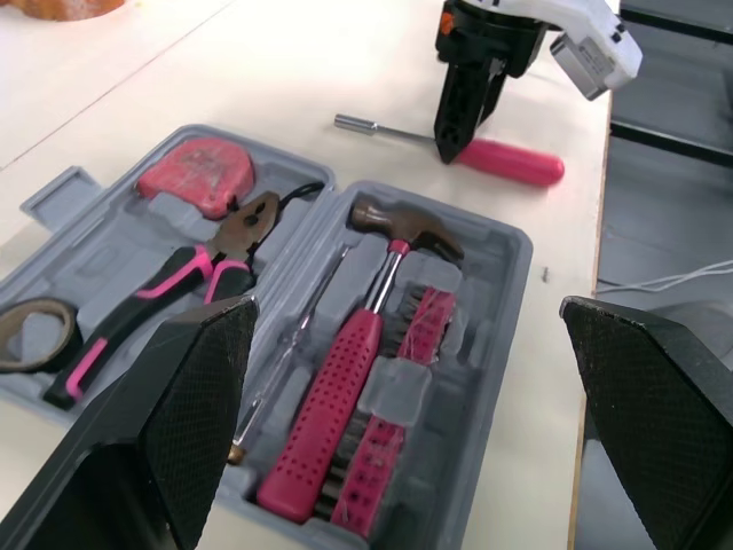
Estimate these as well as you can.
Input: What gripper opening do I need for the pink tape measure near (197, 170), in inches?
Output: Around 2.4 in.
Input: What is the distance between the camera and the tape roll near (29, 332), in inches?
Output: Around 8.5 in.
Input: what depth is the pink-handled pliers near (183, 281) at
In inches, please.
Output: Around 9.3 in.
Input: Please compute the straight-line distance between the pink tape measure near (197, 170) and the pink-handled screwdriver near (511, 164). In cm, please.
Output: Around 21.4 cm.
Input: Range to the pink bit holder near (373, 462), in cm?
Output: Around 18.8 cm.
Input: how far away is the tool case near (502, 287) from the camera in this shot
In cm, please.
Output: Around 25.8 cm.
